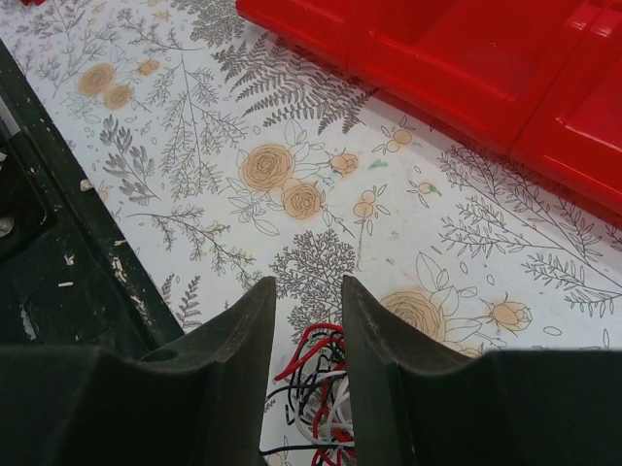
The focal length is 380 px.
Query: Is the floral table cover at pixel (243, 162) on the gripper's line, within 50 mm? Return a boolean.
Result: False
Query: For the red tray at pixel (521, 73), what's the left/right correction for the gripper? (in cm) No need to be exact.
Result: right 14
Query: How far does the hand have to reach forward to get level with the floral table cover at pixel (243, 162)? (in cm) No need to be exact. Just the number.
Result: 14
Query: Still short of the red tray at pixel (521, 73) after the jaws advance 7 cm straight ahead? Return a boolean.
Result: True
